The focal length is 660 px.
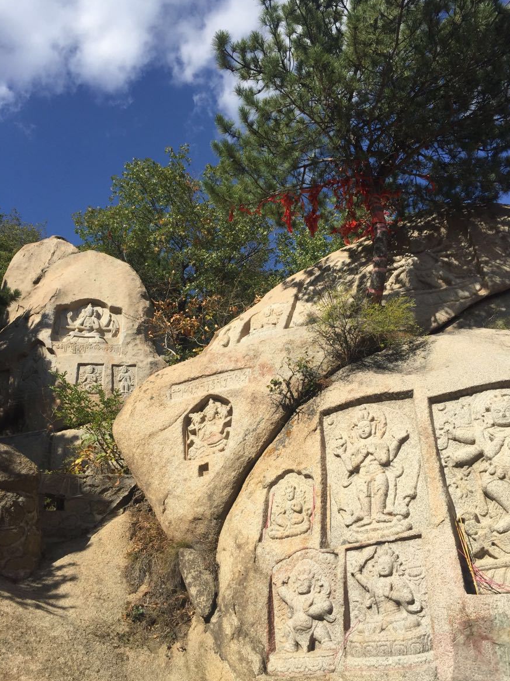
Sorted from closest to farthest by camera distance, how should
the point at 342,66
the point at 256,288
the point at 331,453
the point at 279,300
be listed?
the point at 331,453 → the point at 342,66 → the point at 279,300 → the point at 256,288

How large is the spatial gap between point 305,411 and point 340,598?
2204 millimetres

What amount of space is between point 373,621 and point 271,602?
1063 millimetres

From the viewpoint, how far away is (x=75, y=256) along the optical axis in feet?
48.7

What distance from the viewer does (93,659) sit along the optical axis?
22.2ft

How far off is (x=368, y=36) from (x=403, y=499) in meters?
6.06

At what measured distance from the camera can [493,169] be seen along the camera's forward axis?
1004 cm

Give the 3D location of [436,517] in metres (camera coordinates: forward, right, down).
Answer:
(6.58, 1.80, 1.75)

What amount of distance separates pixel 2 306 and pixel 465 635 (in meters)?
8.29

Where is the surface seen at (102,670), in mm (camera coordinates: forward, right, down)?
(6690, -1533, 3313)

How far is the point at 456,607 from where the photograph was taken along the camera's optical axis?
5952mm

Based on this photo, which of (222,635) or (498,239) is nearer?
(222,635)

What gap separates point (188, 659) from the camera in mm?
7018

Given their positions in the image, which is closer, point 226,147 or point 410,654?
point 410,654

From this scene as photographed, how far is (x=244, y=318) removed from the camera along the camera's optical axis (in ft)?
34.9

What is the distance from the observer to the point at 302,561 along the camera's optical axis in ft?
22.3

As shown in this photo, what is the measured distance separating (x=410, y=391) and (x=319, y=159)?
4231mm

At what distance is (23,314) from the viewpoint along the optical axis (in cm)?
1387

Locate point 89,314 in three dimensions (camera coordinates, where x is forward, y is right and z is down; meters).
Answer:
(13.64, -3.39, -0.54)

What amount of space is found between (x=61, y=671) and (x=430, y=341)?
5395mm

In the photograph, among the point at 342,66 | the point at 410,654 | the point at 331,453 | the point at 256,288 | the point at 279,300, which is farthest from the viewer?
the point at 256,288

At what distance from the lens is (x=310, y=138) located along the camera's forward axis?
9.59m
